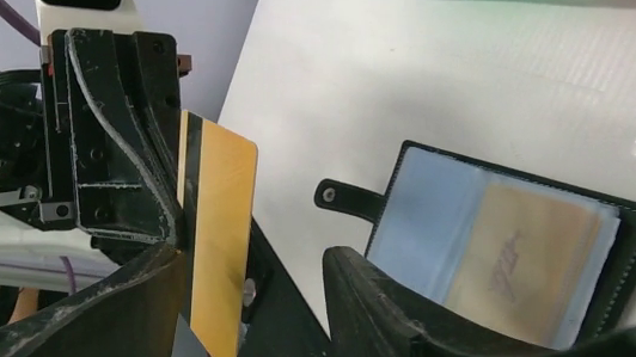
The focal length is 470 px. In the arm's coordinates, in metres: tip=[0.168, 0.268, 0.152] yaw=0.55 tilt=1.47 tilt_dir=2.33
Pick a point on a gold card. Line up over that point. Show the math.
Gold card: pixel (218, 245)
Spot straight below the gripper: (252, 252)
Offset right in the image ≈ -0.013 m
Offset up in the image ≈ 0.006 m
Image right, in the arm's axes = (cos(yaw), sin(yaw)) = (cos(0.55), sin(0.55)) = (0.853, 0.523)
Image up, in the arm's axes = (-sin(yaw), cos(yaw)) = (-0.523, 0.853)
Move = offset right × image right + offset up × image up = -0.013 × (0.853, 0.523) + 0.006 × (-0.523, 0.853) = (-0.014, -0.002) m
Target = tip + move = (0.168, 0.268) + (-0.014, -0.002) = (0.154, 0.266) m
Distance to move = √((-0.014)² + (-0.002)²) = 0.014 m
Lined up before the move (within 0.02 m)? 0.014 < 0.02, so yes
